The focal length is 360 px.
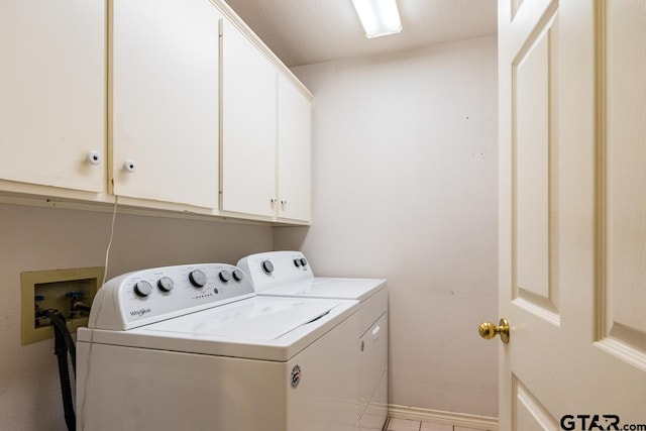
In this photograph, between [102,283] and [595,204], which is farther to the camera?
[102,283]

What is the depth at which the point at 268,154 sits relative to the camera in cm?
185

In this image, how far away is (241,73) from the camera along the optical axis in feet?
5.21

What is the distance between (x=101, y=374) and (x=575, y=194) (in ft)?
4.13

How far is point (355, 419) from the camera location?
4.85ft

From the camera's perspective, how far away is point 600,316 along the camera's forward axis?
602 millimetres

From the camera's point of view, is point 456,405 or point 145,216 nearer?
point 145,216

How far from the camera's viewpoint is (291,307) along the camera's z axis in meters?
1.39

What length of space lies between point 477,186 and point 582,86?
5.39 ft

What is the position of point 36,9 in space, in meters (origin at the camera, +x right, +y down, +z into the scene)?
(-0.63, -0.45, 0.80)

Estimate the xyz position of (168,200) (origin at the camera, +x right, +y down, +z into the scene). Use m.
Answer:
(-0.50, -0.05, 1.16)

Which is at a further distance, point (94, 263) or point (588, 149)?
point (94, 263)

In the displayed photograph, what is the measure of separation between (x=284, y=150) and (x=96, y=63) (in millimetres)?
1173

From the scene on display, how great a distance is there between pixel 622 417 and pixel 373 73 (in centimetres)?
228

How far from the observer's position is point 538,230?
33.2 inches

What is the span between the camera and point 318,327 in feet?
3.56

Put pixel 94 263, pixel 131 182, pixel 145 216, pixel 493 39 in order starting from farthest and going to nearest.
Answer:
pixel 493 39
pixel 145 216
pixel 94 263
pixel 131 182

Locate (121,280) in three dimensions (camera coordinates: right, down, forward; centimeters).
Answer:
(-61, 20, 110)

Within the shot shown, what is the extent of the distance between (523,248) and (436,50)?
179 centimetres

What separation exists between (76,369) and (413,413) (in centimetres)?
195

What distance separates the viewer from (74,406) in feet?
3.69

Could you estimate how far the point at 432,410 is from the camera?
225 cm

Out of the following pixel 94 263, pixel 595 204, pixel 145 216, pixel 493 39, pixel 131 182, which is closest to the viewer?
pixel 595 204
